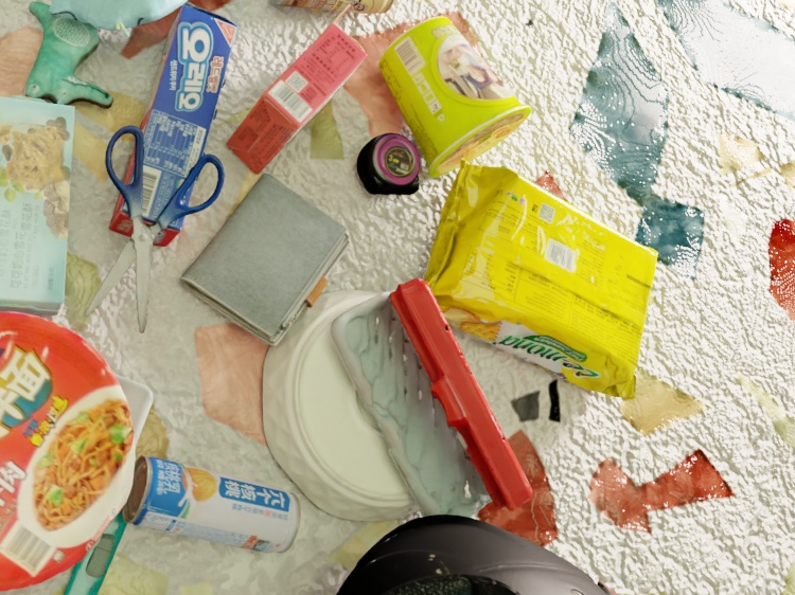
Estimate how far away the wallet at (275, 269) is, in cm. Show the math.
Edge pixels: (309, 201), (223, 315)
True size ≈ 12.5 cm
Size in pixels = √((309 - 223)² + (315 - 201)²) = 143 px
Focal length ≈ 970 px
Depth = focal length × true size / size in pixels = 970 × 12.5 / 143 = 84.8 cm
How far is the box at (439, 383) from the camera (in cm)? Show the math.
Edge pixels: (368, 299), (477, 511)
True size ≈ 19.8 cm
Size in pixels = √((477 - 368)² + (511 - 299)²) = 238 px
Depth = focal length × true size / size in pixels = 970 × 19.8 / 238 = 80.7 cm
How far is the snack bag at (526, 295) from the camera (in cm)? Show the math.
Edge pixels: (436, 230), (643, 329)
True size ≈ 21.7 cm
Size in pixels = √((643 - 436)² + (329 - 230)²) = 229 px
Depth = focal length × true size / size in pixels = 970 × 21.7 / 229 = 91.9 cm
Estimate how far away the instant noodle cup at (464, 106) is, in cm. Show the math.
Edge pixels: (401, 34), (485, 152)
True size ≈ 13.8 cm
Size in pixels = √((485 - 401)² + (152 - 34)²) = 145 px
Depth = focal length × true size / size in pixels = 970 × 13.8 / 145 = 92.3 cm
